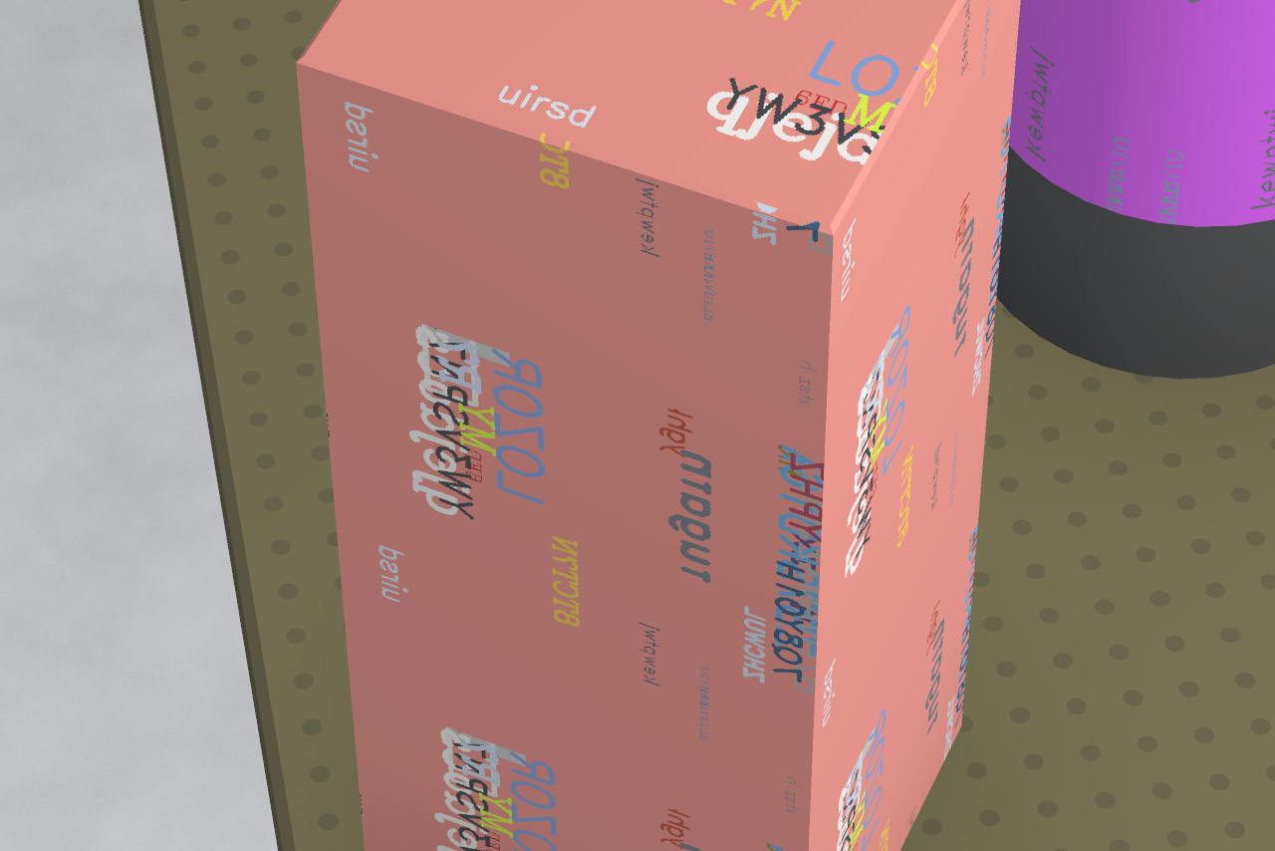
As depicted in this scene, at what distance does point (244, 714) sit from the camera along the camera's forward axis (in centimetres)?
168.6

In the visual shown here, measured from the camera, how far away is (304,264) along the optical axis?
84.6 centimetres

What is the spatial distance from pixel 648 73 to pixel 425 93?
2.9 cm

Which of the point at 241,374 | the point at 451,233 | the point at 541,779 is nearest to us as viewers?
the point at 451,233

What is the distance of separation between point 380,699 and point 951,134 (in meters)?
0.140

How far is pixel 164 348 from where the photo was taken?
179.6 centimetres

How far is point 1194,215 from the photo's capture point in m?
0.795

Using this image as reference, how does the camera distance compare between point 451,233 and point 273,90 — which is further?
point 273,90

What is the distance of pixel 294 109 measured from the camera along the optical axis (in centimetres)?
87.1

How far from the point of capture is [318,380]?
0.829m

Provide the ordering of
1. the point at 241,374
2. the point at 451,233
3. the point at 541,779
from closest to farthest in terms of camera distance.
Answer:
the point at 451,233 → the point at 541,779 → the point at 241,374

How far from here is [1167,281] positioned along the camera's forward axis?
80.9cm

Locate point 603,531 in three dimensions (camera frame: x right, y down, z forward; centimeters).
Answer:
(-0.5, 1.5, 65.8)

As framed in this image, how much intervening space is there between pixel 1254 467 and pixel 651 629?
0.589 feet

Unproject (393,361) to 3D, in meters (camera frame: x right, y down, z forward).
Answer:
(-0.034, -0.009, 0.650)

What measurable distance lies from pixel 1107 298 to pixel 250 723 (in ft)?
2.964

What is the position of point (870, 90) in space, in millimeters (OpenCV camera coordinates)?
(30, -43, 606)

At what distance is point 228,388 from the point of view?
0.827 metres

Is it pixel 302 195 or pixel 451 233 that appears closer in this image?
pixel 451 233

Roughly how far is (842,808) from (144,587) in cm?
103.6

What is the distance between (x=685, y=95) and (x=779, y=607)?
0.084 m

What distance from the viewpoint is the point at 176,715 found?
1.685 m
